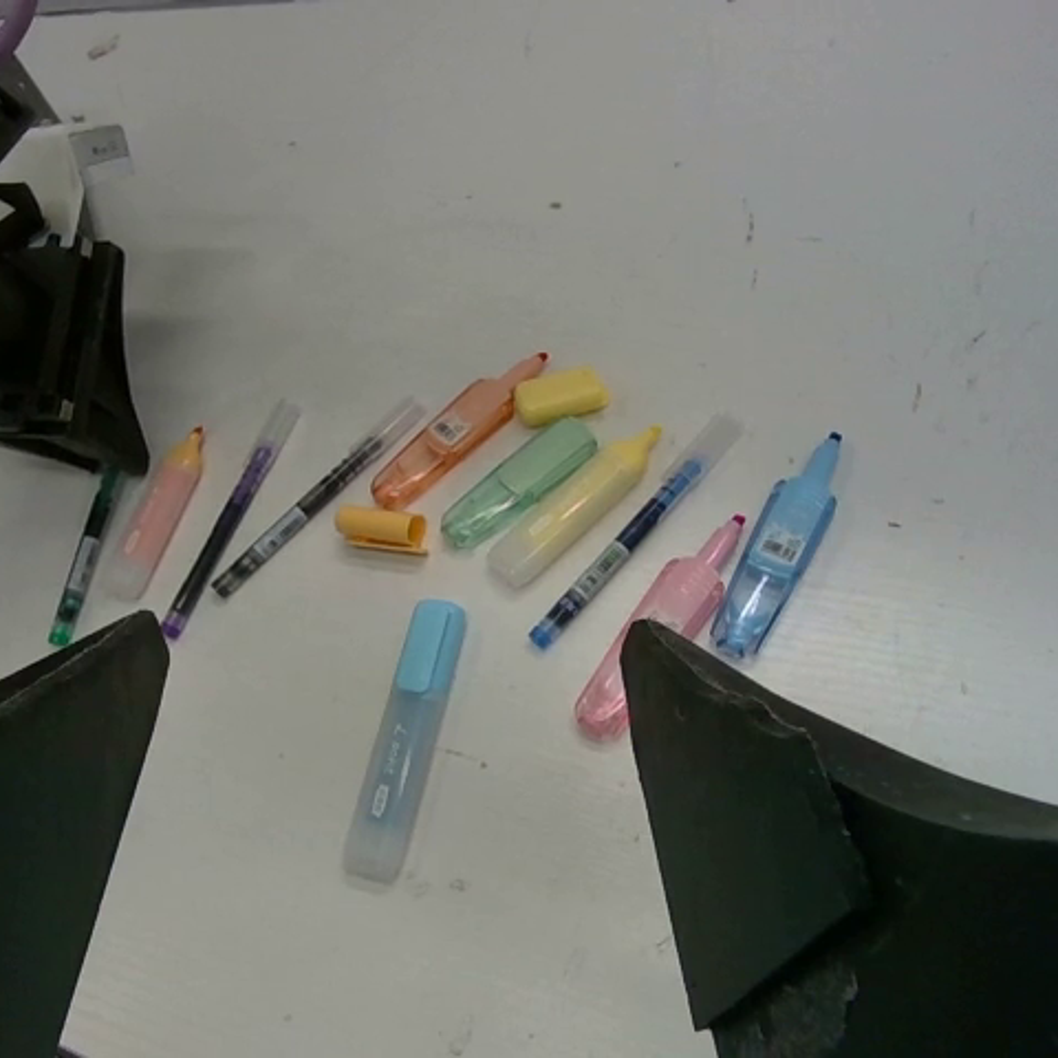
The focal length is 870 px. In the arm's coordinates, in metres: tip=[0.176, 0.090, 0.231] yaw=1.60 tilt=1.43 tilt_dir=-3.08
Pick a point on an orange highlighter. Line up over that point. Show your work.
Orange highlighter: at (479, 413)
Going straight down, the gripper lands at: (553, 870)
Error right in the image ≈ -0.020 m
Error up in the image ≈ 0.215 m
Image right, in the arm's axes = (cos(yaw), sin(yaw)) = (cos(1.60), sin(1.60)) = (-0.029, 1.000)
Image up, in the arm's axes = (-sin(yaw), cos(yaw)) = (-1.000, -0.029)
Move = error right × image right + error up × image up = -0.020 × (-0.029, 1.000) + 0.215 × (-1.000, -0.029) = (-0.214, -0.026) m
New position = tip + move = (0.176, 0.090) + (-0.214, -0.026) = (-0.038, 0.064) m
Length of the move = √((-0.214)² + (-0.026)²) = 0.216 m
Lined up to begin with (within 0.02 m)? 0.216 ≥ 0.02, so no
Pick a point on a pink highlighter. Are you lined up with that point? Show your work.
Pink highlighter: at (684, 596)
Going straight down, the gripper lands at: (553, 870)
Error right in the image ≈ 0.063 m
Error up in the image ≈ 0.104 m
Image right, in the arm's axes = (cos(yaw), sin(yaw)) = (cos(1.60), sin(1.60)) = (-0.029, 1.000)
Image up, in the arm's axes = (-sin(yaw), cos(yaw)) = (-1.000, -0.029)
Move = error right × image right + error up × image up = 0.063 × (-0.029, 1.000) + 0.104 × (-1.000, -0.029) = (-0.106, 0.060) m
New position = tip + move = (0.176, 0.090) + (-0.106, 0.060) = (0.070, 0.150) m
Length of the move = √((-0.106)² + 0.060²) = 0.122 m
Lined up (within 0.02 m)? 0.122 ≥ 0.02, so no
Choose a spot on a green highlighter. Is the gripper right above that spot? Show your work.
Green highlighter: at (563, 446)
Going straight down, the gripper lands at: (553, 870)
Error right in the image ≈ 0.019 m
Error up in the image ≈ 0.188 m
Image right, in the arm's axes = (cos(yaw), sin(yaw)) = (cos(1.60), sin(1.60)) = (-0.029, 1.000)
Image up, in the arm's axes = (-sin(yaw), cos(yaw)) = (-1.000, -0.029)
Move = error right × image right + error up × image up = 0.019 × (-0.029, 1.000) + 0.188 × (-1.000, -0.029) = (-0.189, 0.014) m
New position = tip + move = (0.176, 0.090) + (-0.189, 0.014) = (-0.013, 0.104) m
Length of the move = √((-0.189)² + 0.014²) = 0.190 m
Lined up (within 0.02 m)? 0.190 ≥ 0.02, so no
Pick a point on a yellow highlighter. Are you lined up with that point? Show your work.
Yellow highlighter: at (583, 501)
Going straight down, the gripper lands at: (553, 870)
Error right in the image ≈ 0.026 m
Error up in the image ≈ 0.156 m
Image right, in the arm's axes = (cos(yaw), sin(yaw)) = (cos(1.60), sin(1.60)) = (-0.029, 1.000)
Image up, in the arm's axes = (-sin(yaw), cos(yaw)) = (-1.000, -0.029)
Move = error right × image right + error up × image up = 0.026 × (-0.029, 1.000) + 0.156 × (-1.000, -0.029) = (-0.157, 0.021) m
New position = tip + move = (0.176, 0.090) + (-0.157, 0.021) = (0.019, 0.111) m
Length of the move = √((-0.157)² + 0.021²) = 0.158 m
Lined up (within 0.02 m)? 0.158 ≥ 0.02, so no
